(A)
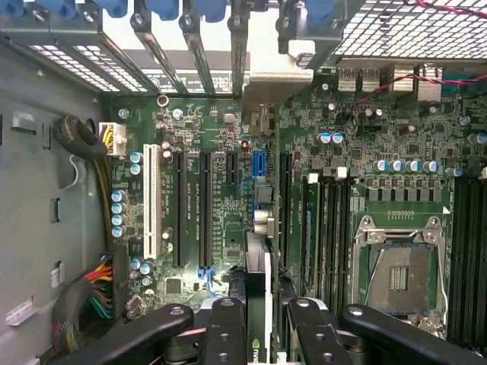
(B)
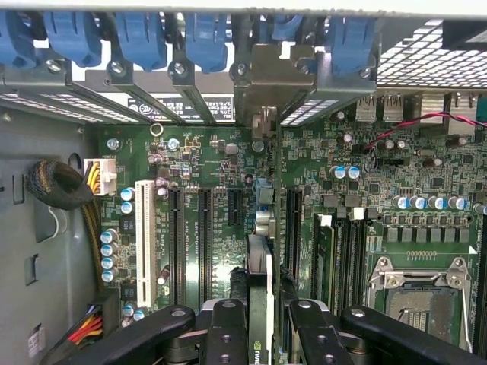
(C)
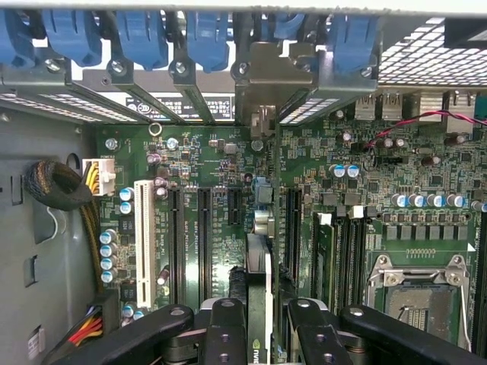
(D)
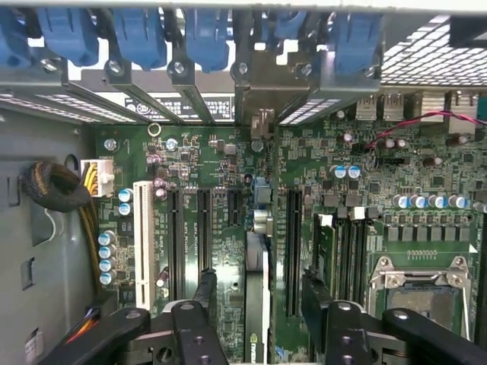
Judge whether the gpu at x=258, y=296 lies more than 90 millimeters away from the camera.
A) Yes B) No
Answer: A) Yes
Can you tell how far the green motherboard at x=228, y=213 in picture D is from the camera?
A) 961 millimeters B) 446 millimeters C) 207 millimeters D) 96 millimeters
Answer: C) 207 millimeters
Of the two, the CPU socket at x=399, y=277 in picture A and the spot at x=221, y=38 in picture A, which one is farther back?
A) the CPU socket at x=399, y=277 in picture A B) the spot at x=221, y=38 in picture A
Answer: A) the CPU socket at x=399, y=277 in picture A
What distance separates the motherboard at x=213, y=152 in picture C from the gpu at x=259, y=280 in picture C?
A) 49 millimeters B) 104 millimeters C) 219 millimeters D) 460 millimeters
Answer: B) 104 millimeters
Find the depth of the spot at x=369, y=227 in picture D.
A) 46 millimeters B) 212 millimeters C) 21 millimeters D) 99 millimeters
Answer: B) 212 millimeters
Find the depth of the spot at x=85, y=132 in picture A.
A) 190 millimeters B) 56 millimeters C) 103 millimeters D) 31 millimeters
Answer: A) 190 millimeters
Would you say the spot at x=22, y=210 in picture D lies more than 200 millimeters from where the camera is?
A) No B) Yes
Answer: A) No
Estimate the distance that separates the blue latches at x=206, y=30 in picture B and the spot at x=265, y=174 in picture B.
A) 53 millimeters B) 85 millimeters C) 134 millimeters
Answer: C) 134 millimeters
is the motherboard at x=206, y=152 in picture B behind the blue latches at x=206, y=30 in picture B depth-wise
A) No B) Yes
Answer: B) Yes
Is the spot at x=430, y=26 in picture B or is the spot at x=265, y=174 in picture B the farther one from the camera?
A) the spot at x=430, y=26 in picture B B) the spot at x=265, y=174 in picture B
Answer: B) the spot at x=265, y=174 in picture B
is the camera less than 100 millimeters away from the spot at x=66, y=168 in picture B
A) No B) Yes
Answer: A) No
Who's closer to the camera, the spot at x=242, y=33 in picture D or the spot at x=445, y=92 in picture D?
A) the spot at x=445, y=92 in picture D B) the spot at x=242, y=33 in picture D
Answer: B) the spot at x=242, y=33 in picture D
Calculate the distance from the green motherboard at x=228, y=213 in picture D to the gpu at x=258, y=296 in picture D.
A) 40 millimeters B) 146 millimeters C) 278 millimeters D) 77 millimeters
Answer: D) 77 millimeters
